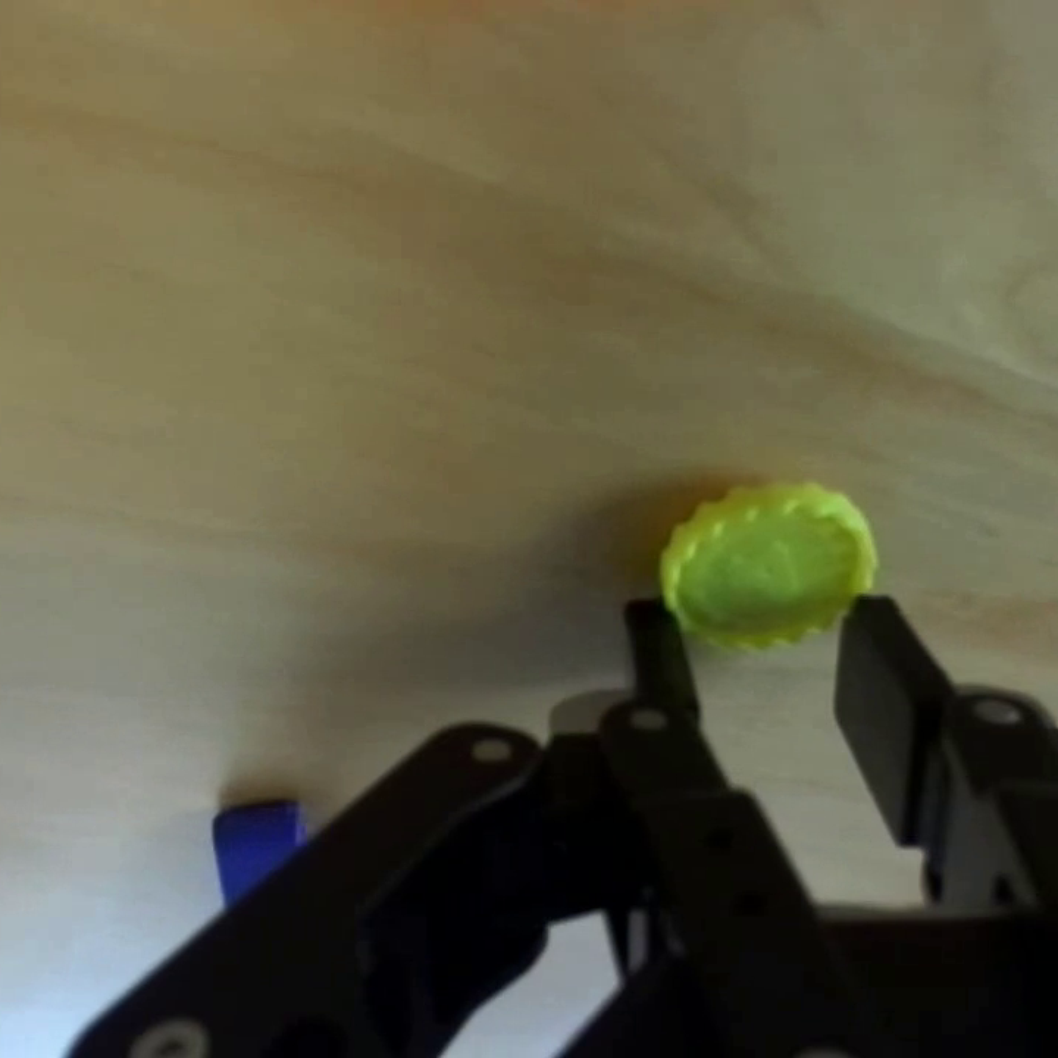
Judging by the image, how wide do you think the yellow disc is?
Answer:
Somewhere near 3.3 cm.
